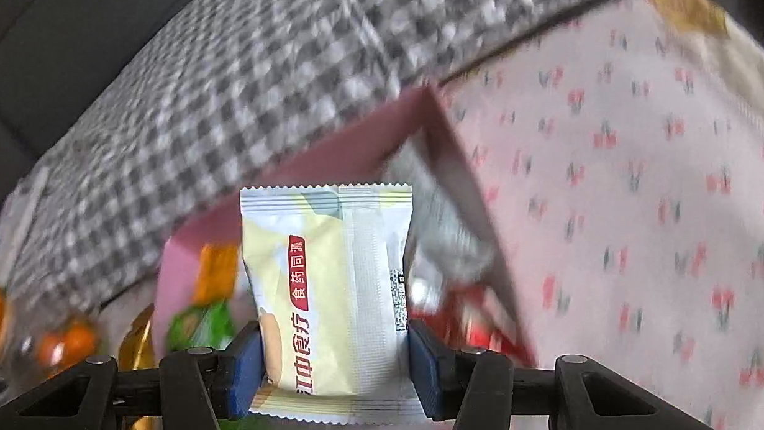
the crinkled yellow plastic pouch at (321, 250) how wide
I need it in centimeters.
4.4 cm

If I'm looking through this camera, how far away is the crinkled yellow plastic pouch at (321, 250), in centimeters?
13.8 cm

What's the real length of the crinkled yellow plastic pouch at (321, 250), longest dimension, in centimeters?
6.3 cm

